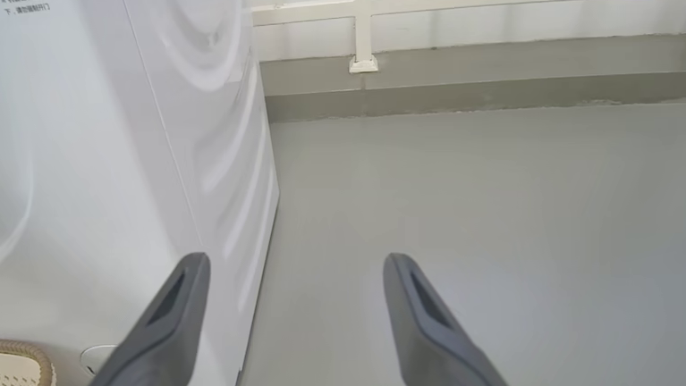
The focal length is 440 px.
farther one between the surface at column 71, row 121 and the surface at column 631, row 381: The surface at column 631, row 381
the surface at column 472, row 322 camera distance: 0.591 metres
further back: the surface at column 185, row 139 or the surface at column 345, row 174: The surface at column 345, row 174
distant one of the surface at column 591, row 344, the surface at column 275, row 116: The surface at column 275, row 116
Euclidean distance the surface at column 345, row 174 to the surface at column 472, row 322: 0.392 metres
